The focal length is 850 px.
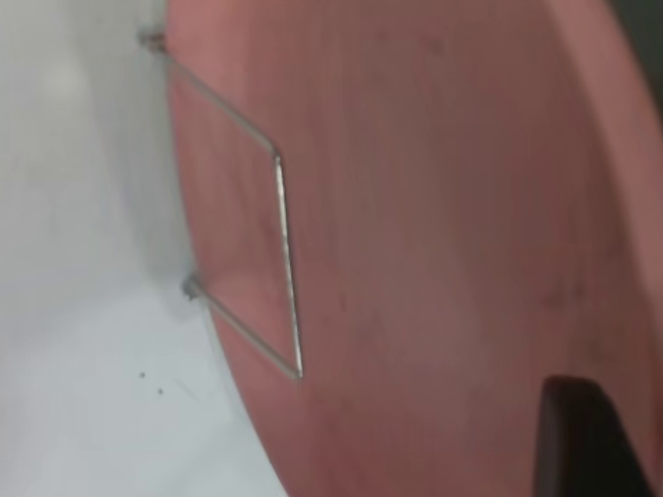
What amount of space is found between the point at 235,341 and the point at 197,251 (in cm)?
3.3

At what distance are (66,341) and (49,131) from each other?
0.071 metres

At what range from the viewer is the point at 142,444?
315 millimetres

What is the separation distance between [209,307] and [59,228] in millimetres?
57

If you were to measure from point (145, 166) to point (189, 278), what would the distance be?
43mm

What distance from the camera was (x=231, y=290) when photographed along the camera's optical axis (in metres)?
0.284

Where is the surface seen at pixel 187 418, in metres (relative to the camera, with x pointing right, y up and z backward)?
(-0.053, -0.063, -0.320)

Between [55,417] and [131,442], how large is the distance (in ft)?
0.096

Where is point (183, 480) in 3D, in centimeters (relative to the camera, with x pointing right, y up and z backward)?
(-5.5, -8.7, -32.7)

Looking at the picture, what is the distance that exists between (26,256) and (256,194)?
8.0 centimetres

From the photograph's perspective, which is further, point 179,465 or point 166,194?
point 179,465

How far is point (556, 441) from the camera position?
107 millimetres

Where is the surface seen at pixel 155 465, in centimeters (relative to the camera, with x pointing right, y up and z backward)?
(-6.5, -8.0, -32.0)

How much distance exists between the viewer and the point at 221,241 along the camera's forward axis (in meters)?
0.279

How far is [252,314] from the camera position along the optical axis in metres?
0.278

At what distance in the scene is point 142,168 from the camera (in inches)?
11.23

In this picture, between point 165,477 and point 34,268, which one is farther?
point 165,477

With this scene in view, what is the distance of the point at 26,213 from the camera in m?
0.274

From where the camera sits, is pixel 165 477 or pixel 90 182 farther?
pixel 165 477

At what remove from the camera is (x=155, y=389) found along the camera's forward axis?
31.1cm

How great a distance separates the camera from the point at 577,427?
0.107 meters
